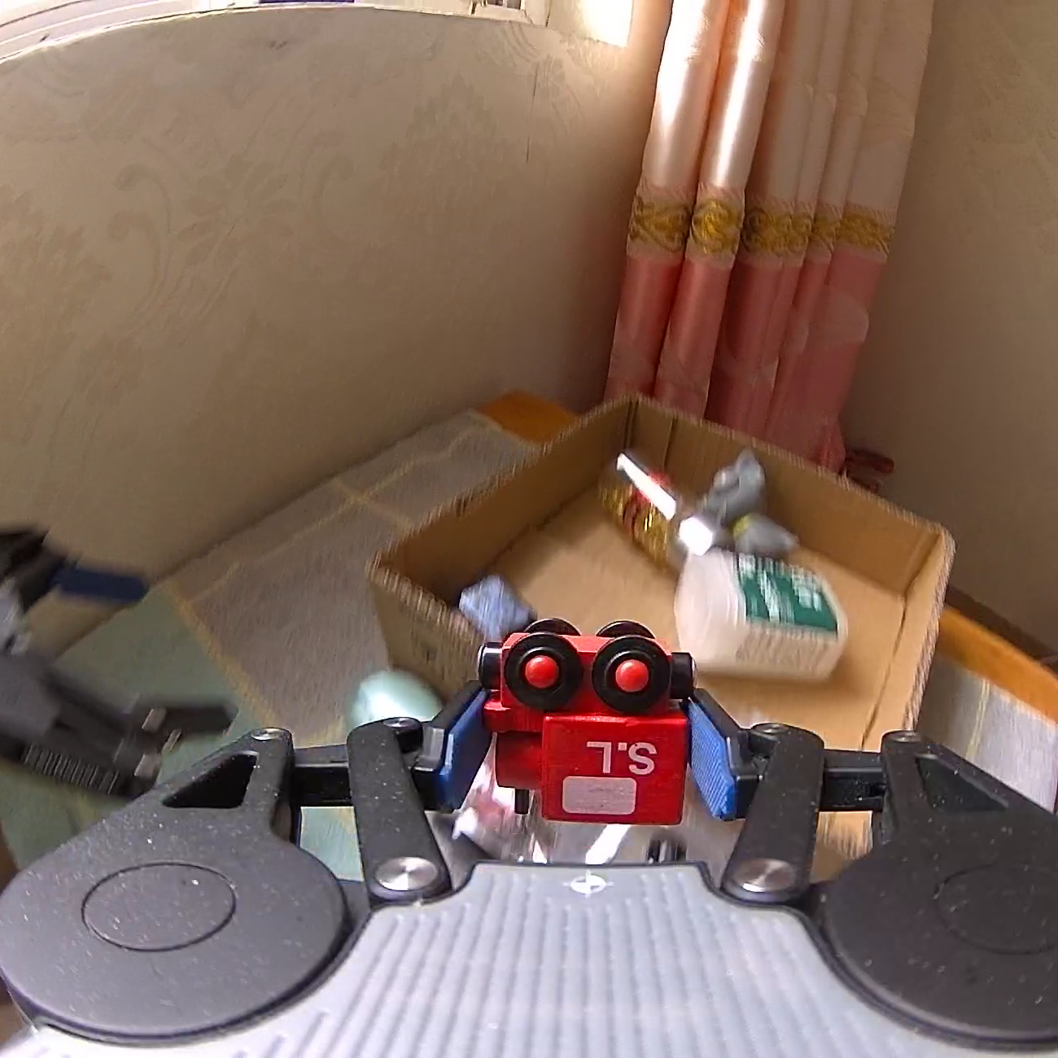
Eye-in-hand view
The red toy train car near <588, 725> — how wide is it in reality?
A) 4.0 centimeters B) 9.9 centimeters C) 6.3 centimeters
A)
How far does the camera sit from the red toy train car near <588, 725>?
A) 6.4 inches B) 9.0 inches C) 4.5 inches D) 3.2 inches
C)
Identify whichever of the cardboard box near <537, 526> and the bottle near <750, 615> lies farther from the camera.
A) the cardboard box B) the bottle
A)
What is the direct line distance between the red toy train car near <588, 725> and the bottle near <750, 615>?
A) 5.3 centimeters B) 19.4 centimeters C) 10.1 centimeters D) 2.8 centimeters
B)
